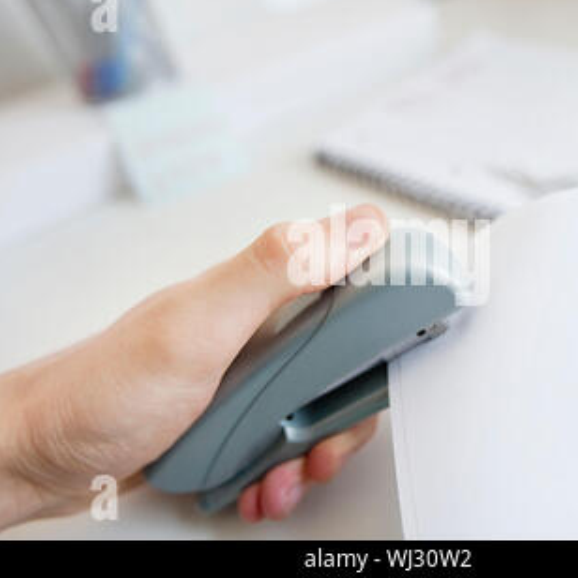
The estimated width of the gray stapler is 0.044m.
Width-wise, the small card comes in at 0.077m.
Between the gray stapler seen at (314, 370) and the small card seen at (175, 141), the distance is 0.224m.
